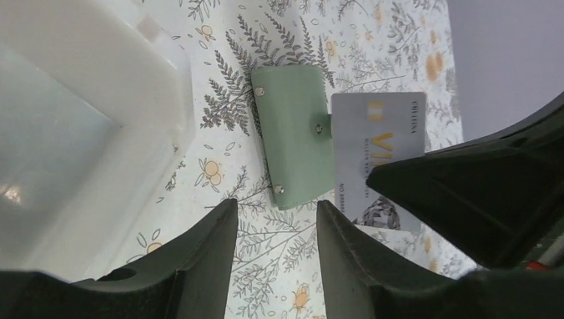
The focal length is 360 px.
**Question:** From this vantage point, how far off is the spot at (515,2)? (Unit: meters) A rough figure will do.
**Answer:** 0.57 m

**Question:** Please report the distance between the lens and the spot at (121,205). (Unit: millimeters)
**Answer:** 189 mm

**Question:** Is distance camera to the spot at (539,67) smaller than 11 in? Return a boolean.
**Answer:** false

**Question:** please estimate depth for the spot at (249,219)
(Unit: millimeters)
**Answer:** 254 mm

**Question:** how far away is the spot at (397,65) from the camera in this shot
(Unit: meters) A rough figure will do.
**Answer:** 0.44 m

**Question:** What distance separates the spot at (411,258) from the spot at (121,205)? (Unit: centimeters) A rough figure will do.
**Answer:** 36 cm

